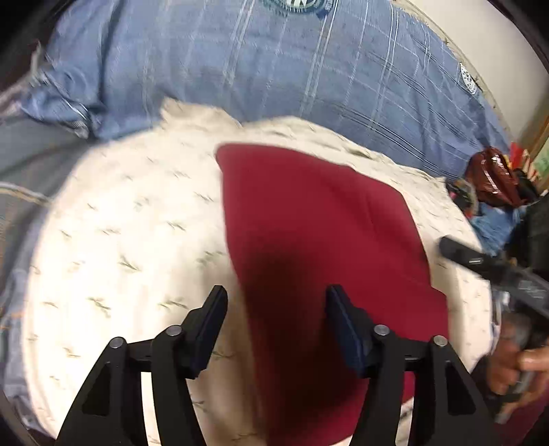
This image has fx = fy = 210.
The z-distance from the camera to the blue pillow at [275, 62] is 22.4 centimetres.
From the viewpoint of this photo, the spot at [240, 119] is 26.6 centimetres away.
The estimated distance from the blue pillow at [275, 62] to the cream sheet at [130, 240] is 28.3 centimetres.
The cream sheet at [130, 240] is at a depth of 14.1 centimetres.
